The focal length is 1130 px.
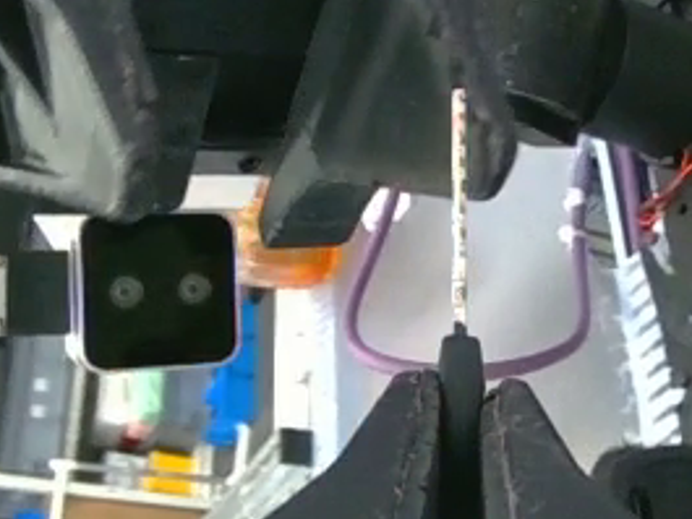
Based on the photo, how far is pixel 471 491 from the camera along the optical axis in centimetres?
10.1

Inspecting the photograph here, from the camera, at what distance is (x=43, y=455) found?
3706 millimetres

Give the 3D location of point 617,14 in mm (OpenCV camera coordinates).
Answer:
(112, -101, 454)

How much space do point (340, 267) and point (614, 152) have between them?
0.352 meters

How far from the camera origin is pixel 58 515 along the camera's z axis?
3485 millimetres

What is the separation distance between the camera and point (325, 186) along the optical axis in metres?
0.240

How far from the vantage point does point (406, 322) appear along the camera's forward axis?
0.754 m

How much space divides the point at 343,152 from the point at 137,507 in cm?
356.6

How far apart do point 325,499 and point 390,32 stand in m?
0.118

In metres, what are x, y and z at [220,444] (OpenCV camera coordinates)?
(-0.395, 0.605, 3.773)

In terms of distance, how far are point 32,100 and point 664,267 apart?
367 mm

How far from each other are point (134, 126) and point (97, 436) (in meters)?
3.824

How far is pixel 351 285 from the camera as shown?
0.815 meters

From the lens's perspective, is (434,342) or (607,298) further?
(434,342)

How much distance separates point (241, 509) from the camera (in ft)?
3.026

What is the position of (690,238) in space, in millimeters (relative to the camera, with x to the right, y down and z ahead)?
(151, -9, 478)

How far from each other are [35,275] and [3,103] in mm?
82

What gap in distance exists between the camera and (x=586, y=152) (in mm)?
588

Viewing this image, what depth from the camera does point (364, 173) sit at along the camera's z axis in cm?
20.8
